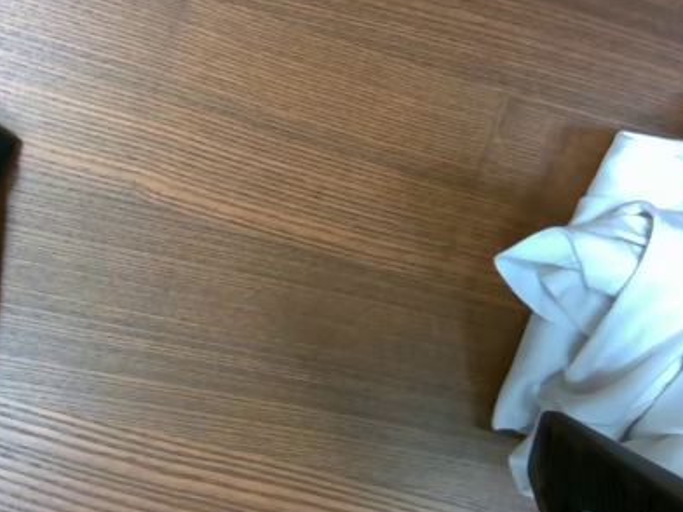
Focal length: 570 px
- depth at pixel (101, 237) (centimeters): 26.2
- pixel (215, 239)/pixel (382, 467) closer to camera: pixel (215, 239)
- measured distance pixel (101, 237) to pixel (382, 467) (centimeters): 19.6
